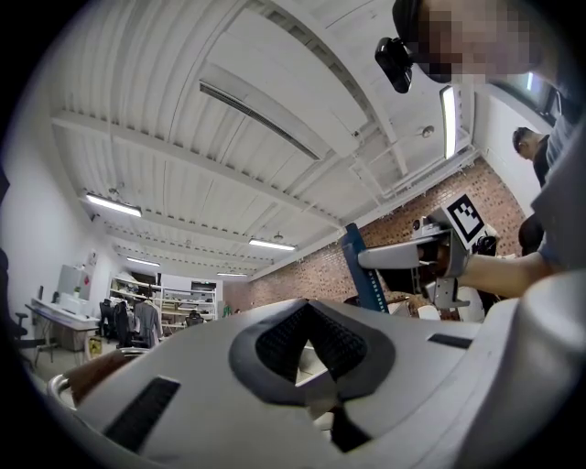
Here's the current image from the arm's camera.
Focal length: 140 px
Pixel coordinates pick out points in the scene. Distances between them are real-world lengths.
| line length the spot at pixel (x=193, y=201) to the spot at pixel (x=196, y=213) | 1.2 ft |
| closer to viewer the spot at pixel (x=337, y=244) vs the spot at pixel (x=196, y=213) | the spot at pixel (x=196, y=213) |
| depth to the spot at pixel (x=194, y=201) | 6.6 ft |
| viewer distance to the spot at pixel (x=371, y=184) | 7.3 ft |
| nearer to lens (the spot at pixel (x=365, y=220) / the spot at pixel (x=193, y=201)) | the spot at pixel (x=193, y=201) |
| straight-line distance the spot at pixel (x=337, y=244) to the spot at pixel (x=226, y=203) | 8.3 ft |
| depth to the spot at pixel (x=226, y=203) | 7.3 ft |
